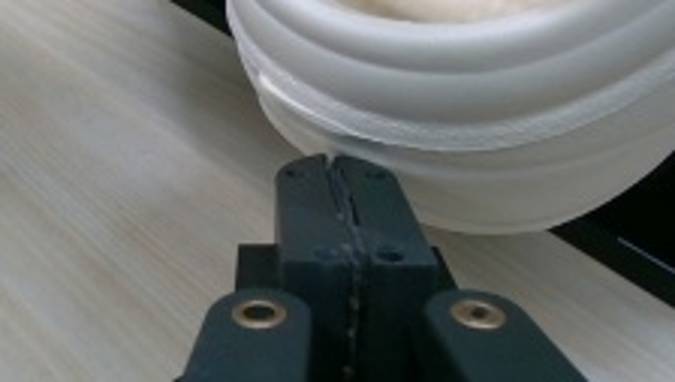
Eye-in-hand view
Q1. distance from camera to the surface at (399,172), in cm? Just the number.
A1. 11.2

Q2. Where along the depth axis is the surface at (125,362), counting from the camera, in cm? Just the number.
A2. 19.5

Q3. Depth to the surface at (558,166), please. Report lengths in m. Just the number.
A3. 0.102

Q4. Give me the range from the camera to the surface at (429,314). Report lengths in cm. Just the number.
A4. 7.3

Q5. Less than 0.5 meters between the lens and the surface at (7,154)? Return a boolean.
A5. true

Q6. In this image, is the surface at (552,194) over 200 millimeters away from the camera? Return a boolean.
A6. false

